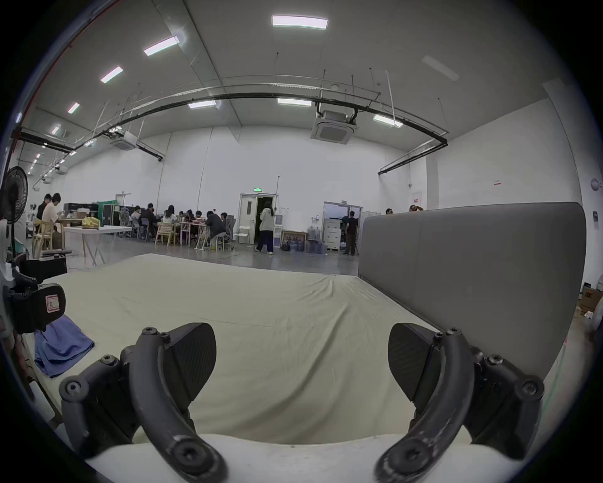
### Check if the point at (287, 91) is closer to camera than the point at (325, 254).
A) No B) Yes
B

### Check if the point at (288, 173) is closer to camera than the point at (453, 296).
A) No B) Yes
A

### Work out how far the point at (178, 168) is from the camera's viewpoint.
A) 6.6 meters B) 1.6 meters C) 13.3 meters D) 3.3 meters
A

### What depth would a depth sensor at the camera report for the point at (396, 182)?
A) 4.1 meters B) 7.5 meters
B

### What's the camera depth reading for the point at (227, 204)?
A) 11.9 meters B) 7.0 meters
B

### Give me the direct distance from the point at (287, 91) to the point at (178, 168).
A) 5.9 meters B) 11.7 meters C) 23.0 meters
A

